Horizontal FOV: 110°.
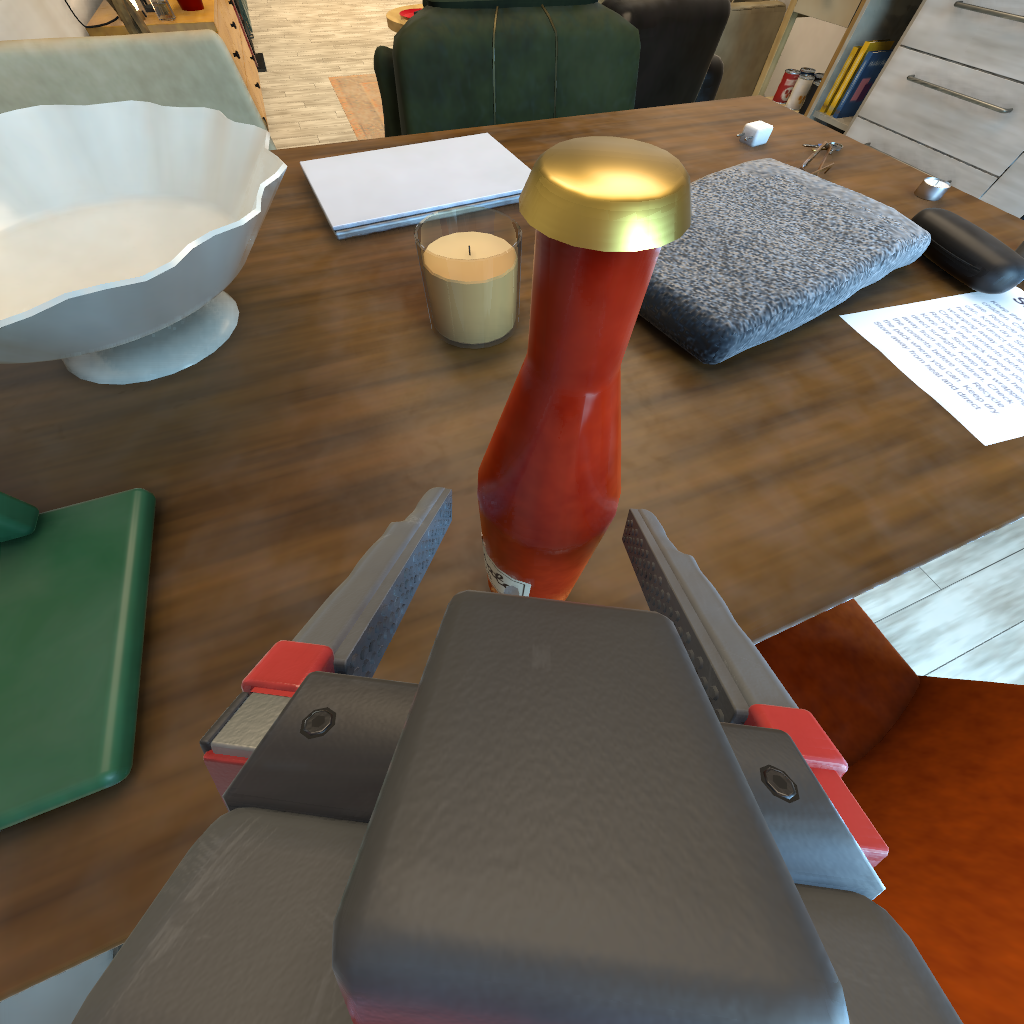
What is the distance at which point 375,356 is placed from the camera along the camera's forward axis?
37.4 centimetres

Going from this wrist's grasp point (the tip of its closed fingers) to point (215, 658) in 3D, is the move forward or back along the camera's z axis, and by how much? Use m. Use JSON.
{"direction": "forward", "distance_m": 0.065}

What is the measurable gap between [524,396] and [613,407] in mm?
25

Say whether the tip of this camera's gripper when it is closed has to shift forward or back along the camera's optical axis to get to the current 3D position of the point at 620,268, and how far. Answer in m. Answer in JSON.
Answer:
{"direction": "back", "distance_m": 0.103}

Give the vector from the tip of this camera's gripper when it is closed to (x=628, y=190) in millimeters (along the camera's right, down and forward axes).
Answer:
(6, -52, -112)

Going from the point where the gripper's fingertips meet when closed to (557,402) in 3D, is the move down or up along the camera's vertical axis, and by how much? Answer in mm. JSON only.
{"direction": "up", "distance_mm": 29}

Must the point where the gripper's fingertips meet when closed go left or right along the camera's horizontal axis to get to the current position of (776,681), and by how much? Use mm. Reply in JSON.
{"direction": "right", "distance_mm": 47}

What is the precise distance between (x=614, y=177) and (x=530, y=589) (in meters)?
0.157

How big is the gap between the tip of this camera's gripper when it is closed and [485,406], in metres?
0.206

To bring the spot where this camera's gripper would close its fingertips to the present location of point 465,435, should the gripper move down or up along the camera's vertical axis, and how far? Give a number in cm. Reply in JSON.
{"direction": "up", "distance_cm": 7.1}

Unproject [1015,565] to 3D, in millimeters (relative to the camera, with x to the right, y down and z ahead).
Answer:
(1559, 166, 1111)

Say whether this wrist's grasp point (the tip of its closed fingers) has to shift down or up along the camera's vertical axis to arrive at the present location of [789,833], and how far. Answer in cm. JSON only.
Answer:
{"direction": "down", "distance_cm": 4.0}

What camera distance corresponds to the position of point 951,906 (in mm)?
273

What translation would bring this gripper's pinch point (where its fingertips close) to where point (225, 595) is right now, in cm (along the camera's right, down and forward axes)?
(-21.4, 5.8, 8.5)

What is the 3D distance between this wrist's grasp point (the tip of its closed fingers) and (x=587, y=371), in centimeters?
9.0

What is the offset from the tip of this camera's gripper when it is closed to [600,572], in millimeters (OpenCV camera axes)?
(54, 44, 99)

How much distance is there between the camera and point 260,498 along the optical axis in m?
0.291

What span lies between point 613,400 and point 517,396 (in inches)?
1.05

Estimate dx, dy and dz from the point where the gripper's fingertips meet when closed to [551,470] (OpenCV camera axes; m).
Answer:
(0.000, -0.014, -0.059)

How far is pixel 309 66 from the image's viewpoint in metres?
3.398
